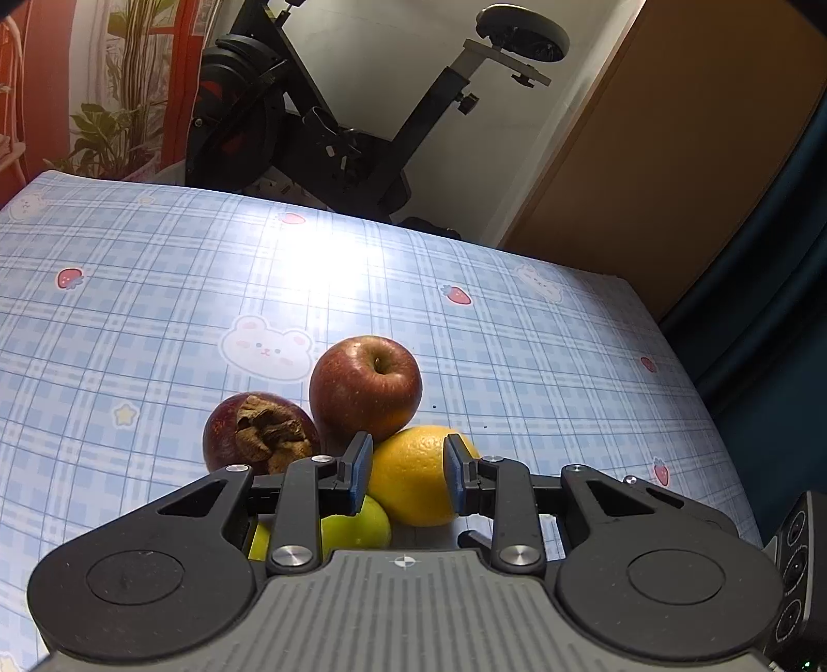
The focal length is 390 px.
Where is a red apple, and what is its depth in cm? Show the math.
Position in the image: (366, 383)
Edges: (310, 406), (420, 374)
Apparent size = sqrt((420 - 310)^2 + (406 - 374)^2) = 115 px
Actual size: about 6.2 cm
Distance = focal length * actual size / apparent size = 390 * 6.2 / 115 = 21.0 cm
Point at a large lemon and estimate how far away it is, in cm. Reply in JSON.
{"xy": [409, 486], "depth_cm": 18.0}
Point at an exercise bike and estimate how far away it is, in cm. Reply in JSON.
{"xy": [242, 132], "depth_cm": 87.7}
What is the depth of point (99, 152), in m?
0.560
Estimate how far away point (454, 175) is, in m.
1.130
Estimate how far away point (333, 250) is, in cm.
34.7
